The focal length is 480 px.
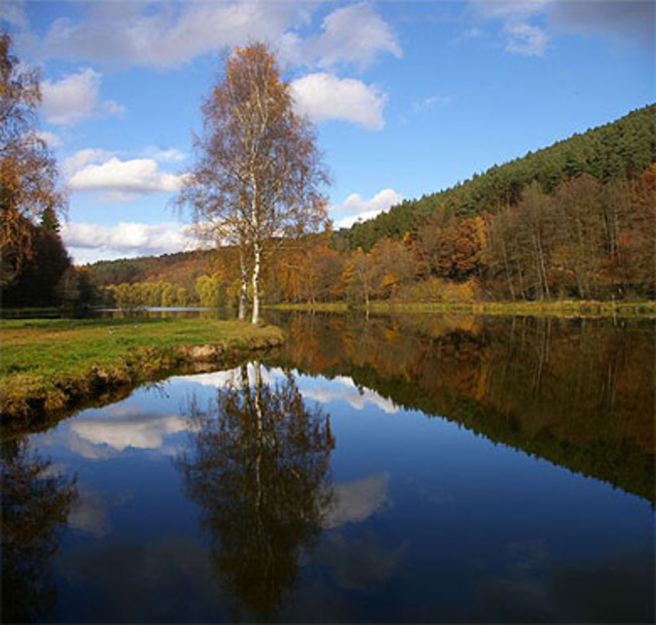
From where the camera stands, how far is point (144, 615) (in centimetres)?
377

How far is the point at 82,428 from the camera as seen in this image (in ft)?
30.5

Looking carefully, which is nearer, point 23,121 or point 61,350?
point 61,350

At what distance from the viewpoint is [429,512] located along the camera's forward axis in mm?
5598

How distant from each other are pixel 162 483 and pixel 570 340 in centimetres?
2314

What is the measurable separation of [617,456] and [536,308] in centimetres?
5001

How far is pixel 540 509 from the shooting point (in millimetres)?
5645

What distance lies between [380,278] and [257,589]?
240 ft

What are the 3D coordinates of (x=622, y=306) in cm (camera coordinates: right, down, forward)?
(2835, -60, 4659)

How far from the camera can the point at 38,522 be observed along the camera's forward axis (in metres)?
5.38

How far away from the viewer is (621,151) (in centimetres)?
7462

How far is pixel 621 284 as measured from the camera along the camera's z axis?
52688mm

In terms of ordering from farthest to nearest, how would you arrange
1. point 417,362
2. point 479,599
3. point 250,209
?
point 250,209 > point 417,362 > point 479,599

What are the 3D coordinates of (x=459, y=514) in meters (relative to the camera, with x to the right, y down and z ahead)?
(1.51, 2.32, 5.55)

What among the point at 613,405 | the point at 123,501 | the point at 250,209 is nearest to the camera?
the point at 123,501

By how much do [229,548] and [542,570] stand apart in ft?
9.46

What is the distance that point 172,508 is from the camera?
5.77m

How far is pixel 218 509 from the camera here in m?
5.62

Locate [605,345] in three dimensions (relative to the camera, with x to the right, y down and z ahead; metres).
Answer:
(12.37, 1.48, 21.58)

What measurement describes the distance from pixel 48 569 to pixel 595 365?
16.4 metres

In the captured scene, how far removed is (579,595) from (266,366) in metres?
14.0

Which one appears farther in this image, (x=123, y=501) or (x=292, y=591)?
(x=123, y=501)

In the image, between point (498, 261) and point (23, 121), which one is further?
point (498, 261)
